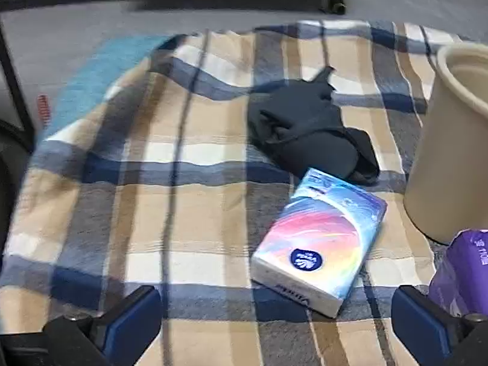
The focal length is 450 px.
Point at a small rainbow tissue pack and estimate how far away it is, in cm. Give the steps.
Position in the image: (319, 242)
Edges: (276, 219), (364, 263)
Span in the image = sqrt((364 - 276)^2 + (263 - 219)^2) = 98 px
True span: about 4.6 cm
Distance = focal length * true span / span in the image = 450 * 4.6 / 98 = 21.1 cm
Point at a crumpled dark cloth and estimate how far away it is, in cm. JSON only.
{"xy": [309, 131], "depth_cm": 23.4}
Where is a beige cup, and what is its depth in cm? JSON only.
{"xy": [484, 146], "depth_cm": 17.7}
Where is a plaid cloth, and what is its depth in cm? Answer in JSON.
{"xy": [171, 201], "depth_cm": 23.2}
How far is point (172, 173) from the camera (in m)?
0.244
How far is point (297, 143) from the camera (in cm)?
23.6
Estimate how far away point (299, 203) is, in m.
0.215
